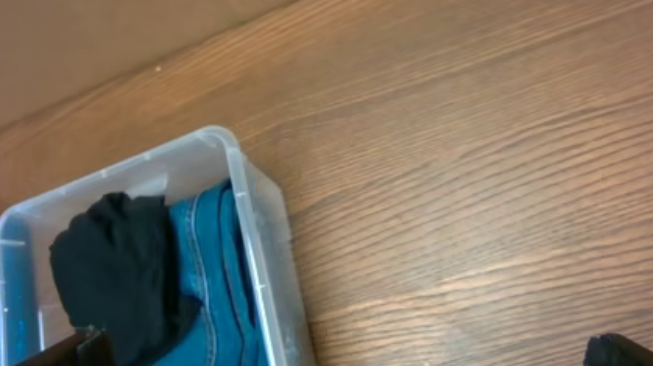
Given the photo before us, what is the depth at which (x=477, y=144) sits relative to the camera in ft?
1.675

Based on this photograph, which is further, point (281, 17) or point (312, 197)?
point (281, 17)

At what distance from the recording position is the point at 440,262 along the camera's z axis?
1.626ft

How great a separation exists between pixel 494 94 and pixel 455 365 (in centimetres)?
27.2

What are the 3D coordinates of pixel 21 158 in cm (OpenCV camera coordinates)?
(-43.0, -3.5, 72.6)

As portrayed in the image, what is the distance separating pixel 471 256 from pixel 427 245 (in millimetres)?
44

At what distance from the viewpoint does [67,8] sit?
573 mm

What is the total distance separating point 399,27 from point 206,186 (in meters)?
0.279

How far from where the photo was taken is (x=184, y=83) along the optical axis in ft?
2.165

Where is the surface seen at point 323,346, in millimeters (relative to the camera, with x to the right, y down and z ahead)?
(-3, 166, 516)

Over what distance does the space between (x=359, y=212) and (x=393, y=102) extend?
12.8cm

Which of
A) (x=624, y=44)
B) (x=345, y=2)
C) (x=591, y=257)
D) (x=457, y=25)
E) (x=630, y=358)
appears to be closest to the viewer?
(x=630, y=358)

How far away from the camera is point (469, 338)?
1.542 feet

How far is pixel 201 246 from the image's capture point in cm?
49.6

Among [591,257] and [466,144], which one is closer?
[591,257]

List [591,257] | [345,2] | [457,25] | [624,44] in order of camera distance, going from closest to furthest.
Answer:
[591,257], [624,44], [457,25], [345,2]

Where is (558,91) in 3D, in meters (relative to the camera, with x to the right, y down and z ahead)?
(0.233, -0.092, 0.495)

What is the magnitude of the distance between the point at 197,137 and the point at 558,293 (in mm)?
357

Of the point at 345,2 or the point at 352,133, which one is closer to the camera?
the point at 352,133

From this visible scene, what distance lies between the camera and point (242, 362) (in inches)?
18.32

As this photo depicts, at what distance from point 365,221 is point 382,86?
0.503ft

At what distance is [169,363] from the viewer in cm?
49.9

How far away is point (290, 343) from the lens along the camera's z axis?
0.466m
